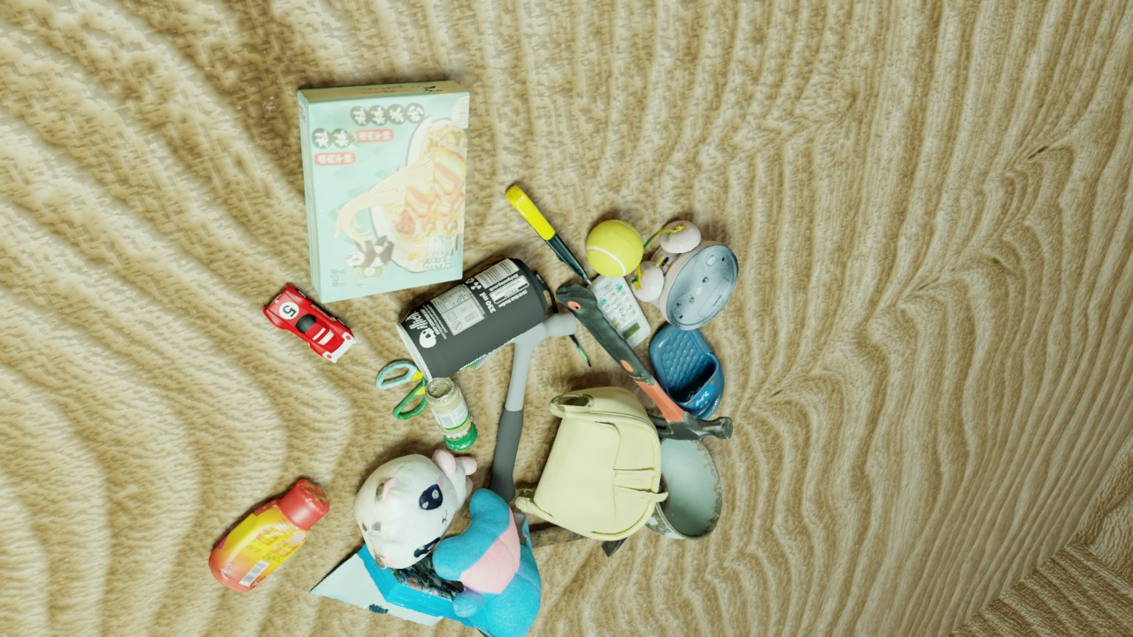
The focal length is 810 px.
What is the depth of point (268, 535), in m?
0.867
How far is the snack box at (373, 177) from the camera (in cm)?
74.6
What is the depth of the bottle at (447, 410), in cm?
93.0
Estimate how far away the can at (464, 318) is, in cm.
85.6
